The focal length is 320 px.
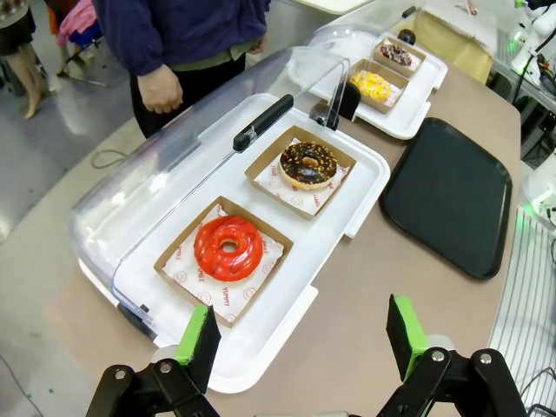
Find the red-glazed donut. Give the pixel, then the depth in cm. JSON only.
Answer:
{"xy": [228, 248], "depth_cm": 42.4}

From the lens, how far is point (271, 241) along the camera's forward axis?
442mm

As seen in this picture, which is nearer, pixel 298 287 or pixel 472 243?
pixel 298 287

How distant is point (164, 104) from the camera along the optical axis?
2.176ft

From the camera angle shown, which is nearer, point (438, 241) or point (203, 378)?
point (203, 378)

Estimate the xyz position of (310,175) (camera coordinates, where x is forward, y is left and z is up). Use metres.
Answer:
(0.487, -0.051, 0.058)

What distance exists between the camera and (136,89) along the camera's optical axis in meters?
0.73

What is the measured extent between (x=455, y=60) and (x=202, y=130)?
156.6cm

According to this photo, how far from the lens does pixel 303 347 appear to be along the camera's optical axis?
1.265 feet

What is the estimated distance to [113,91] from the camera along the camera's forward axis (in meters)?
1.95

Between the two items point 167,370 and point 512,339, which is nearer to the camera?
point 167,370

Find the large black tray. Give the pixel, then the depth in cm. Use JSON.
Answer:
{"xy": [452, 194], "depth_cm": 54.9}

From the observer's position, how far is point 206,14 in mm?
578

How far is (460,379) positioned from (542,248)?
3.041 ft

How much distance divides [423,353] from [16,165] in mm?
2352

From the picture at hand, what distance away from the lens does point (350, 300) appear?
1.396 feet

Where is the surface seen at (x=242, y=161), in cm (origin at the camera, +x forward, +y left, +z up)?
(52.9, 6.0, 8.9)

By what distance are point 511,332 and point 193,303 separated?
2.261 ft

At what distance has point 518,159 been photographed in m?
0.65
